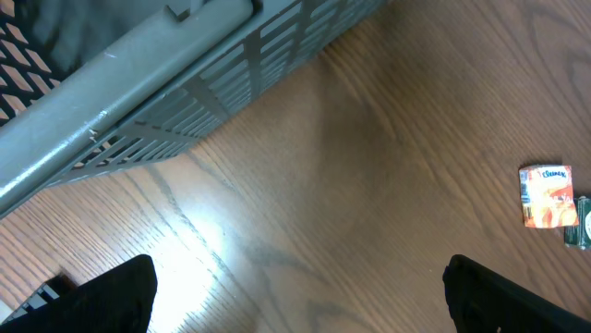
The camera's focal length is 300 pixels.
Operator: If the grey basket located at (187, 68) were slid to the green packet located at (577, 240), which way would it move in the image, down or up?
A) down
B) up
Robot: A
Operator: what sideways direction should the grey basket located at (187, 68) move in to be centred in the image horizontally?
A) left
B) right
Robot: B
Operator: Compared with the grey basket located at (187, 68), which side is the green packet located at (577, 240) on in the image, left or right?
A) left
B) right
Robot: B
